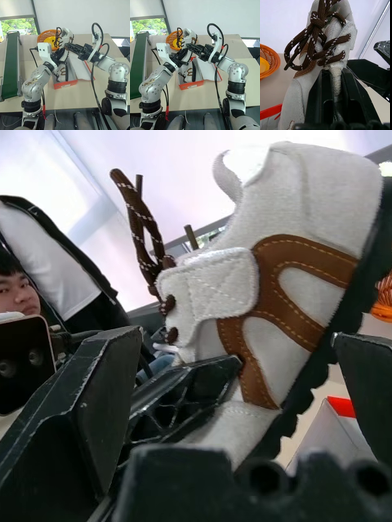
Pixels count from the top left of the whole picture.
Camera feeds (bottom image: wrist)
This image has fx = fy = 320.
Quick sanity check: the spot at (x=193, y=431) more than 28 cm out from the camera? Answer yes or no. No.
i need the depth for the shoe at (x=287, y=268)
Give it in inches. 4.5 in.
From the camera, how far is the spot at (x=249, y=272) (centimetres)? 11.5 cm.
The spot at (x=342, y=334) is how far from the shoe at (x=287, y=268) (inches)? 1.2 in.
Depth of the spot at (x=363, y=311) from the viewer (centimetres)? 12.2 cm.
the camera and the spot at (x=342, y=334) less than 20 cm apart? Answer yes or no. Yes.
